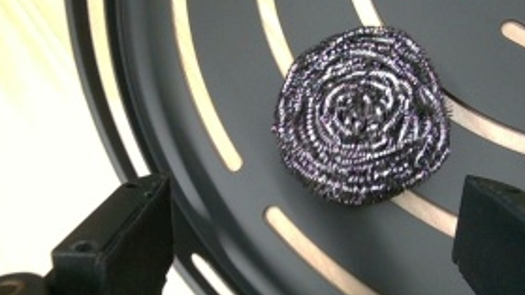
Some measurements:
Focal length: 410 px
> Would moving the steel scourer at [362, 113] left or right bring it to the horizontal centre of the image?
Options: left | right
left
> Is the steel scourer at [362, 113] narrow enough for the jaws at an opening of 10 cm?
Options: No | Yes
Yes
